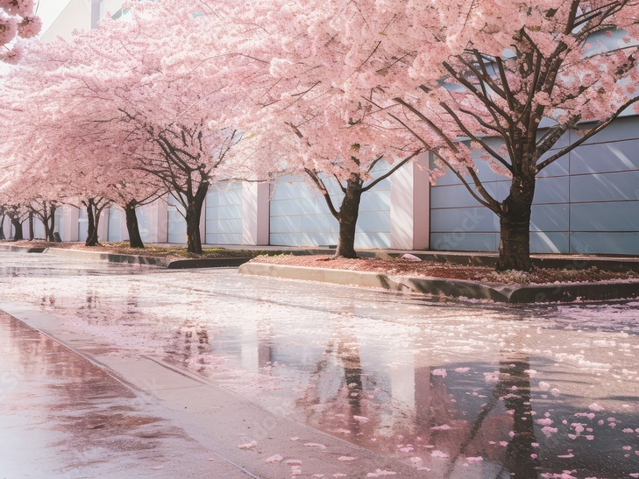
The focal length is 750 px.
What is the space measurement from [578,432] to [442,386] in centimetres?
161

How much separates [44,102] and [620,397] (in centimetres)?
2420

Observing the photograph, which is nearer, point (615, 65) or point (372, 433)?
point (372, 433)

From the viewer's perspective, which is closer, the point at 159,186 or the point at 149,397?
the point at 149,397

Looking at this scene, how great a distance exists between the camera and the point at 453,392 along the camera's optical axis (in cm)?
606

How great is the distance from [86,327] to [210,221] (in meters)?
42.3

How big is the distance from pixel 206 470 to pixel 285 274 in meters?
17.1

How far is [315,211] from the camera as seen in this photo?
39542mm

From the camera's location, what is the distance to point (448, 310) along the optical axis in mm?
12243

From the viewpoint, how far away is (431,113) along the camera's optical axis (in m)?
19.8

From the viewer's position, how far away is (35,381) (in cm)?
642

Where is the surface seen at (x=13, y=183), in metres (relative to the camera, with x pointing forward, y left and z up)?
(35.53, 14.39, 2.64)

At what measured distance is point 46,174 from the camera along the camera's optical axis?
108ft

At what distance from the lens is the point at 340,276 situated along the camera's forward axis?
735 inches

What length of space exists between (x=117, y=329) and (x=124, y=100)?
56.7 ft

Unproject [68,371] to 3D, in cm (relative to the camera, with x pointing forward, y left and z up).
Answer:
(688, 229, -121)

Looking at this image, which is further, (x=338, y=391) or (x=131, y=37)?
(x=131, y=37)

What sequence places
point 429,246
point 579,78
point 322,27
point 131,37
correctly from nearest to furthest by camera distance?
point 322,27 → point 579,78 → point 131,37 → point 429,246

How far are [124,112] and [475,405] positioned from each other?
2384 cm

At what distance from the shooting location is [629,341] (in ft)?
28.9

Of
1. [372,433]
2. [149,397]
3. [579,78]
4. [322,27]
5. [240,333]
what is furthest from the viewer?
[579,78]

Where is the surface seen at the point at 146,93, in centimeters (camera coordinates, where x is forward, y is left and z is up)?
(2505, 574, 487)

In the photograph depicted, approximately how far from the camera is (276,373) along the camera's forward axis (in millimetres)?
6924
